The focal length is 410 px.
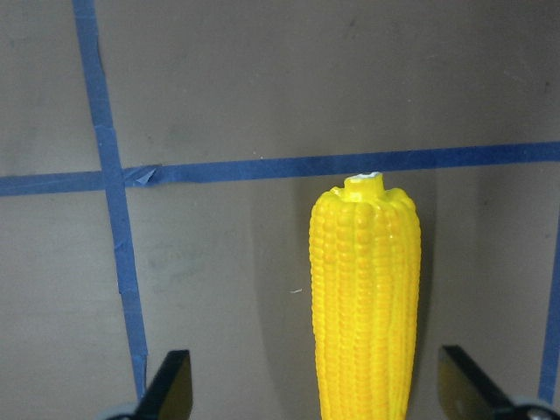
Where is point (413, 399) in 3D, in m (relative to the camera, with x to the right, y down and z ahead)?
(0.078, 0.112, 0.241)

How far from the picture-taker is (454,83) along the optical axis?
196 millimetres

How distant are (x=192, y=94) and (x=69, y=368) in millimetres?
169

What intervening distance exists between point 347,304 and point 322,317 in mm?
18

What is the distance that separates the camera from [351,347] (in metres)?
0.181

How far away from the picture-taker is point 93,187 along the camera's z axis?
0.675 ft

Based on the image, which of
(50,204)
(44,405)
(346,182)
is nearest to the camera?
(346,182)

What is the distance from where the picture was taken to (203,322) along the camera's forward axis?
0.740 feet

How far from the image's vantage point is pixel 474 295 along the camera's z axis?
8.83 inches

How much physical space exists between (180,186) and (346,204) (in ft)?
0.283

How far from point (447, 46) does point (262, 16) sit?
8.8cm

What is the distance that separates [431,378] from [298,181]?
141 millimetres

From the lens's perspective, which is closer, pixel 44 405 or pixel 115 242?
pixel 115 242

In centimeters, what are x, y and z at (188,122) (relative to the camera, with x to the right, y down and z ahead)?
(-4.5, -4.4, 19.9)

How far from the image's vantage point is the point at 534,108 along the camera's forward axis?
0.656 feet

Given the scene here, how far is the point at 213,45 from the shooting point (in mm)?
190

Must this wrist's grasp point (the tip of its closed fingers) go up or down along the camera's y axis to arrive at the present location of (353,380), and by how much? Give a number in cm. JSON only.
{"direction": "down", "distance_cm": 1.9}

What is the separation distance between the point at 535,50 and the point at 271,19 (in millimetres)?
126

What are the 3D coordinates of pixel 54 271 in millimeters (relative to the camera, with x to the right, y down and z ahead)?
(-121, 32, 216)

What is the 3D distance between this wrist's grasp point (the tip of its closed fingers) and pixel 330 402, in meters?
0.054

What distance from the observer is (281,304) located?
0.224 m

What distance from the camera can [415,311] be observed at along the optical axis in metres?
0.189

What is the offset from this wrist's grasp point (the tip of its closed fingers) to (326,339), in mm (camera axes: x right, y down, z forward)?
(9, 1, 27)

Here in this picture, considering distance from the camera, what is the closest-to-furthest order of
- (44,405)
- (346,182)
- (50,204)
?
(346,182) → (50,204) → (44,405)

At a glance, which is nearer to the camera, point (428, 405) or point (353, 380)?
point (353, 380)

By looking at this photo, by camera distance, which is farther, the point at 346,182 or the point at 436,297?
the point at 436,297

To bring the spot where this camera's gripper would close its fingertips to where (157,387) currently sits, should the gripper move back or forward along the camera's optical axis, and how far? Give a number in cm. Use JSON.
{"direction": "back", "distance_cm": 4.1}
